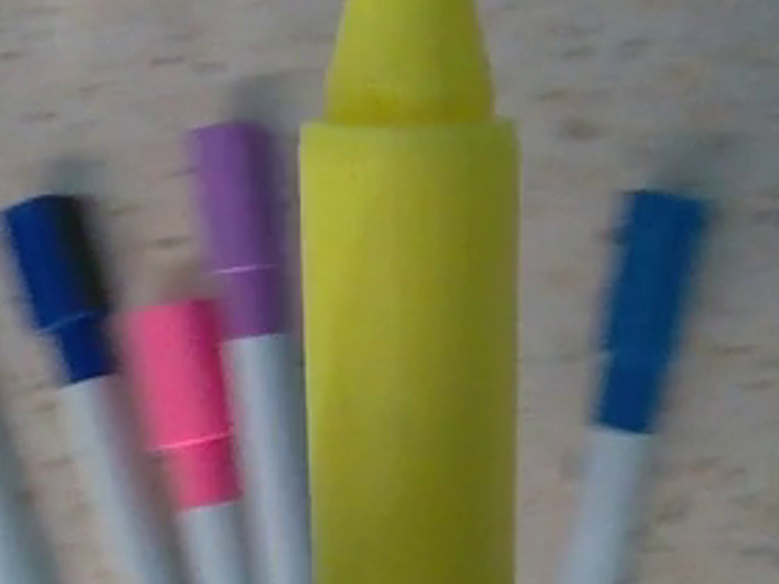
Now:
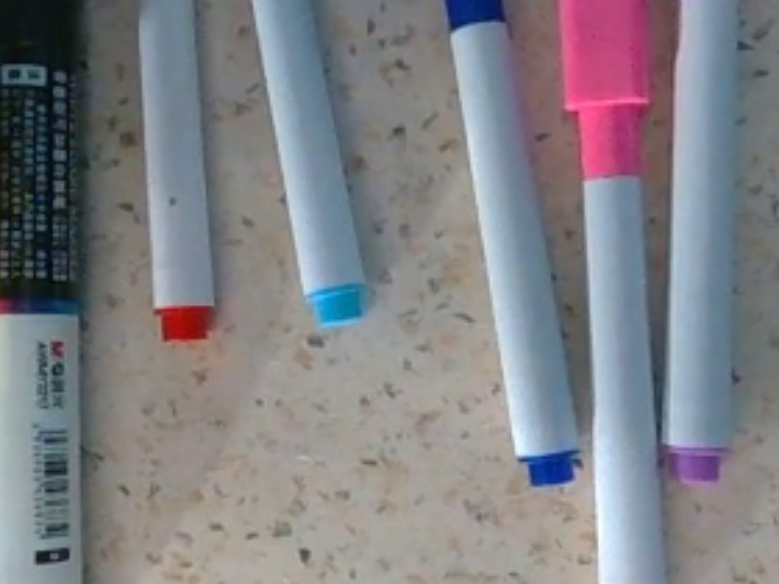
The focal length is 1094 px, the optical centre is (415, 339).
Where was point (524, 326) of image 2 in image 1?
out of view
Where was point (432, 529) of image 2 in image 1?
out of view
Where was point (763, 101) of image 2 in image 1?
hidden
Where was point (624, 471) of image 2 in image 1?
out of view
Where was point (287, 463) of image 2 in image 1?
out of view
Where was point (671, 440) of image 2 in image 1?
out of view
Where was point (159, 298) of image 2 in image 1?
out of view
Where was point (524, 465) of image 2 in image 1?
out of view
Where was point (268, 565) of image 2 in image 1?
out of view
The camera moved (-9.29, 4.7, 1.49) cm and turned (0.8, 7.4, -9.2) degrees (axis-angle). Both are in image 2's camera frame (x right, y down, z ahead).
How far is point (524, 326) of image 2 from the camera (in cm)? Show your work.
Same point in image 1: out of view, so can't triangulate
Depth ≈ 16.6 cm
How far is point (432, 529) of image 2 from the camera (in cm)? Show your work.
Same point in image 1: out of view, so can't triangulate
Depth ≈ 17.6 cm
